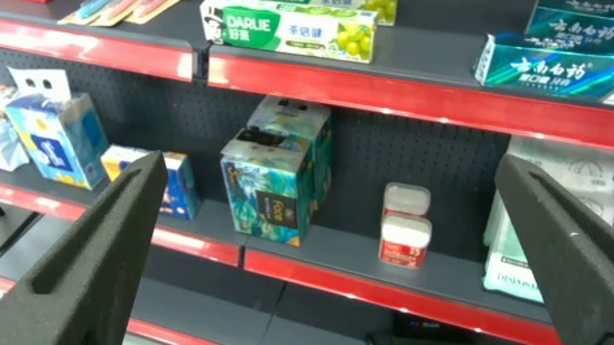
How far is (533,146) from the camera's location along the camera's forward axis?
67.2 centimetres

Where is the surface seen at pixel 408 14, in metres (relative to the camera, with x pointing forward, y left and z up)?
(0.612, -0.145, 0.224)

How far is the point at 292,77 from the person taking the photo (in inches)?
20.16

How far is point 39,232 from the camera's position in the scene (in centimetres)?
117.0

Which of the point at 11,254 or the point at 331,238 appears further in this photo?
the point at 11,254

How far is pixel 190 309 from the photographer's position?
102.4cm

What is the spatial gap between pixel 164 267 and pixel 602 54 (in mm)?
1034

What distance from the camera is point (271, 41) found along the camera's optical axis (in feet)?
1.715

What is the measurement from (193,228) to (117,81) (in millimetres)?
392

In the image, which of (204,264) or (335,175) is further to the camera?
(204,264)

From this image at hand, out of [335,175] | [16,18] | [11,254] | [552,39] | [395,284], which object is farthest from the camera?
[11,254]

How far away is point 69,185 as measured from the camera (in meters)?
0.863

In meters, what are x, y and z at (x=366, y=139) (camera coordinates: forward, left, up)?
(0.837, -0.117, 0.062)

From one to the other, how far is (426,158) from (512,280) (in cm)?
26.5

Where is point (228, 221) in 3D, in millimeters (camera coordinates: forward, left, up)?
(816, 152, -98)

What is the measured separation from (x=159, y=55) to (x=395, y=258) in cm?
50.3

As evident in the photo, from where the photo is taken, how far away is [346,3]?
0.574 meters

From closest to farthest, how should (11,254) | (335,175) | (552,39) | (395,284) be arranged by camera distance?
1. (552,39)
2. (395,284)
3. (335,175)
4. (11,254)

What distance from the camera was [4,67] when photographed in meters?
1.017

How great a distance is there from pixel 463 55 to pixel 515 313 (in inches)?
17.21

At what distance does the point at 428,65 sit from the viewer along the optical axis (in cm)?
49.8

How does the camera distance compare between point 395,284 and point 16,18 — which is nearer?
point 16,18

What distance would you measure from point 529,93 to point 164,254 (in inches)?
39.06
